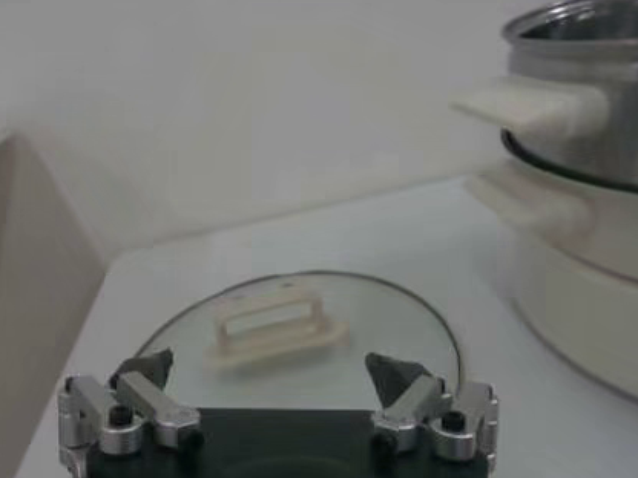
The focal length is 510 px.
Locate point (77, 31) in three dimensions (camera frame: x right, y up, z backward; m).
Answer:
(-0.278, 0.240, -0.548)

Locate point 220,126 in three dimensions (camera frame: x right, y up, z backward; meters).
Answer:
(-0.125, 0.141, -0.623)

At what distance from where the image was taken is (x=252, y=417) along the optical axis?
0.521 feet

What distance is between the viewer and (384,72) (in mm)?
629

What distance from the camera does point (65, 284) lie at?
67.9cm

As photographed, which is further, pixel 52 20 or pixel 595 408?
pixel 52 20

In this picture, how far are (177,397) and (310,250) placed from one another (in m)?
0.240

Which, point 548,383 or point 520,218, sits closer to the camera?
point 520,218

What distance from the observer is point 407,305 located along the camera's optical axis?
0.463 metres

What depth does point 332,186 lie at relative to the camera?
2.234 ft

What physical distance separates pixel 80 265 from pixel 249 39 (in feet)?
1.248

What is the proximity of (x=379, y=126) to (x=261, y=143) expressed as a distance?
0.152 m

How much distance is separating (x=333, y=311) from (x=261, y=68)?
313mm

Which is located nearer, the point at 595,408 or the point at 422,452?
the point at 422,452

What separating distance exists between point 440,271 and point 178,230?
353 millimetres

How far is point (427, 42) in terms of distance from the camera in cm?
62.1

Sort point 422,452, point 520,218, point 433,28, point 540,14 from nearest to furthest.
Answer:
point 422,452, point 520,218, point 540,14, point 433,28

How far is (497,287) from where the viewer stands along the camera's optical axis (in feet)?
1.546

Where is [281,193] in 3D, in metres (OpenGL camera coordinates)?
(-0.052, 0.060, -0.675)

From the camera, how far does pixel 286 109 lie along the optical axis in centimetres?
62.8

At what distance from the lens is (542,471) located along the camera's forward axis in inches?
12.24

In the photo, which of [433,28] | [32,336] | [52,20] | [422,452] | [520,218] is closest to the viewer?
[422,452]

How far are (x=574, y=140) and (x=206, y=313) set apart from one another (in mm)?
344
